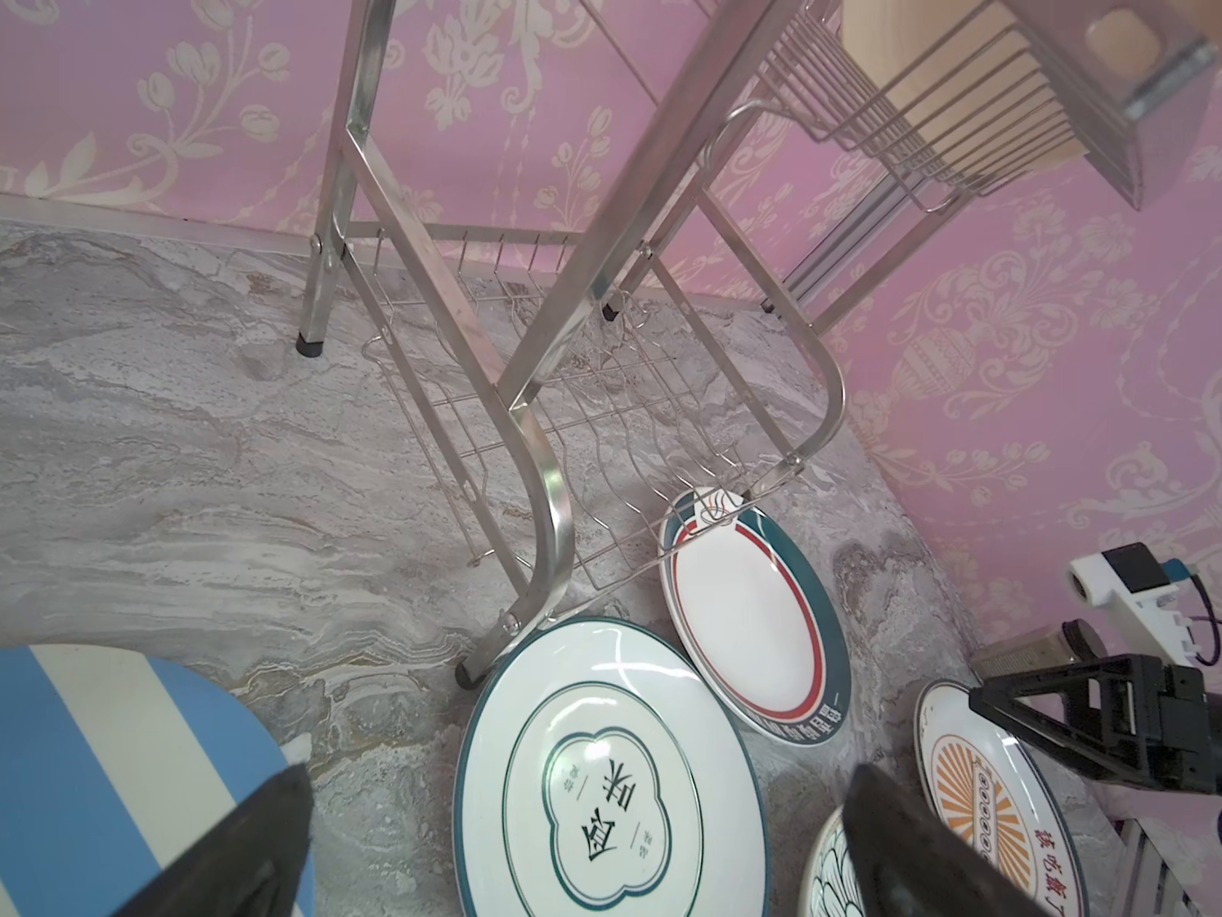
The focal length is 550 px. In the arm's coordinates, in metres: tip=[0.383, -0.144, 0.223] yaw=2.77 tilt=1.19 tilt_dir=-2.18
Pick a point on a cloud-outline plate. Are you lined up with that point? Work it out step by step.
Cloud-outline plate: pixel (614, 798)
Going straight down, the gripper lands at: (329, 886)
Error right in the picture ≈ 0.150 m
Error up in the picture ≈ 0.043 m
Picture right, in the arm's axes = (cos(yaw), sin(yaw)) = (cos(2.77), sin(2.77)) = (-0.932, 0.363)
Picture up, in the arm's axes = (-sin(yaw), cos(yaw)) = (-0.363, -0.932)
Move = error right × picture right + error up × picture up = 0.150 × (-0.932, 0.363) + 0.043 × (-0.363, -0.932) = (-0.155, 0.014) m
Target = tip + move = (0.383, -0.144) + (-0.155, 0.014) = (0.228, -0.130) m
Distance to move = √((-0.155)² + 0.014²) = 0.156 m
Lined up (within 0.02 m)? 0.156 ≥ 0.02, so no
